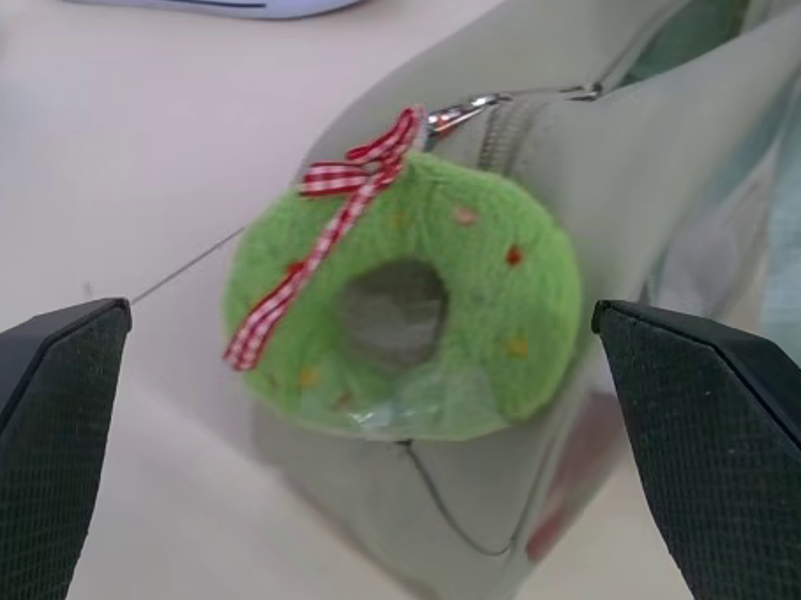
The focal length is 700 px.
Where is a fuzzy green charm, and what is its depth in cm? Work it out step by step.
Position in the image: (503, 262)
Opposite edges: (365, 434), (526, 193)
Span in pixels = sqrt((526 - 365)^2 + (434 - 193)^2) = 290 px
Actual span: about 5.6 cm
Depth = focal length * actual span / span in pixels = 700 * 5.6 / 290 = 13.5 cm
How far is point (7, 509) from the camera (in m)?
0.064
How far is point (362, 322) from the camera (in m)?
0.142
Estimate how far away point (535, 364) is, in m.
0.122
